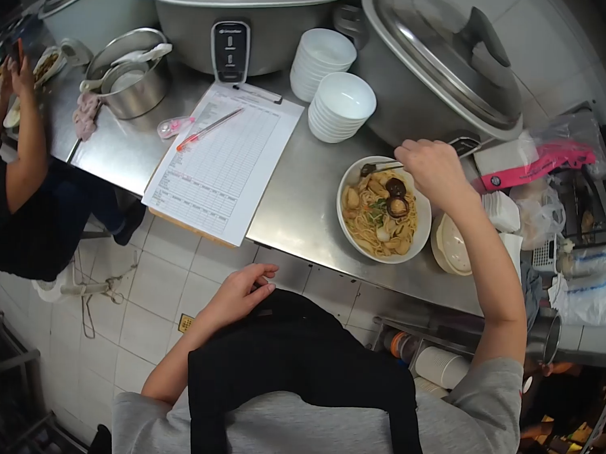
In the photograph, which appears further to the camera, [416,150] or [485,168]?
[485,168]

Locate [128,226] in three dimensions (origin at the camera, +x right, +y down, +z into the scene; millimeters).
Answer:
(-880, -4, 1030)

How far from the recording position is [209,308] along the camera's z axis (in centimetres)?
33.1

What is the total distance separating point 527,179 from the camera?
454 mm

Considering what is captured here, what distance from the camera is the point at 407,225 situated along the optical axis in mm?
452

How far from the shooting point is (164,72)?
40.4 centimetres

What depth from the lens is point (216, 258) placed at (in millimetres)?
1190

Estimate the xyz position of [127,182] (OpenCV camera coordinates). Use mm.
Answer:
(-346, -89, 395)

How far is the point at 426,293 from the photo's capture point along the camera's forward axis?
0.52m

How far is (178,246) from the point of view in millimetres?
1145

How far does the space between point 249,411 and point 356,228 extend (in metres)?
0.37

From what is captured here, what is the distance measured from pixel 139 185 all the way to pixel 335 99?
403 mm

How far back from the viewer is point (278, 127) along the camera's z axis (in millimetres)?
483

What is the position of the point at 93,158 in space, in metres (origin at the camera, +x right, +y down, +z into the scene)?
(-0.462, -0.153, 0.386)

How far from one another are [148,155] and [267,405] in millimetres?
467

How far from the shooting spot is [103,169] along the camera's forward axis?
0.39 m

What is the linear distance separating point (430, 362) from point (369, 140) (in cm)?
81.9

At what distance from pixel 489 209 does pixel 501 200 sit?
0.05 meters

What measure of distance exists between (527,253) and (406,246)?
2.151 ft
